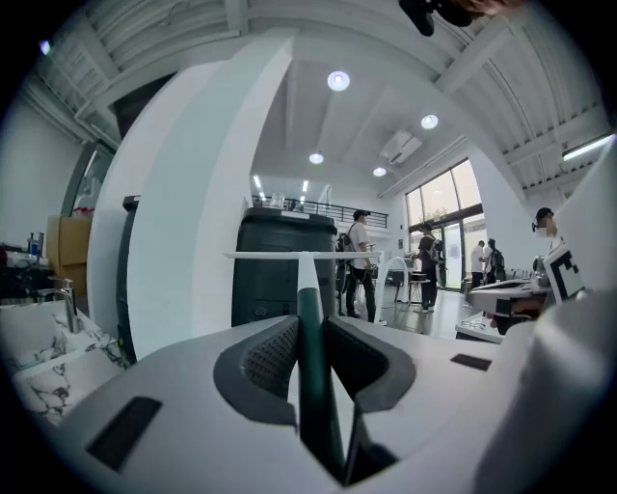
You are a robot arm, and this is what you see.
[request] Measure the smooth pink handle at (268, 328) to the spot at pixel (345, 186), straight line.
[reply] not found
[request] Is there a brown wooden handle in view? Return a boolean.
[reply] false
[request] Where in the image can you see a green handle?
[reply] (309, 366)
